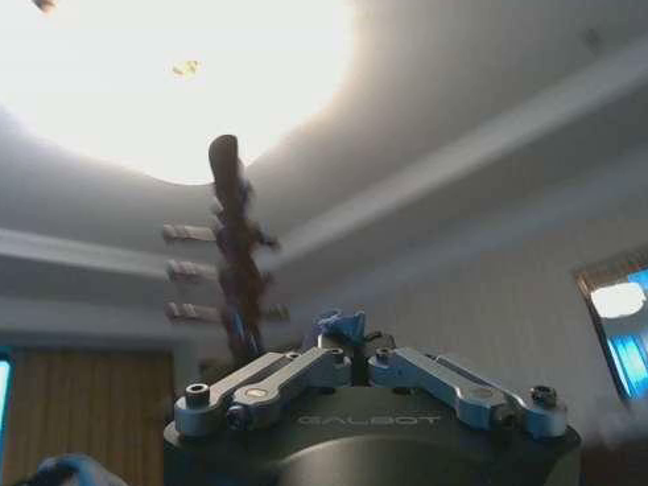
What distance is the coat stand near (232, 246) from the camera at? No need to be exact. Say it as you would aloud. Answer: One hundred nine centimetres
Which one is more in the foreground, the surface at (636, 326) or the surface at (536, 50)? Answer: The surface at (536, 50)
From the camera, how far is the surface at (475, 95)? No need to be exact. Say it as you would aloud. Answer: Two hundred sixty-seven centimetres
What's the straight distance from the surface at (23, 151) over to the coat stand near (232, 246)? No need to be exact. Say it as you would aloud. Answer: One hundred ninety-nine centimetres
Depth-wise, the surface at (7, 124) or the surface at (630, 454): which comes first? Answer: The surface at (7, 124)
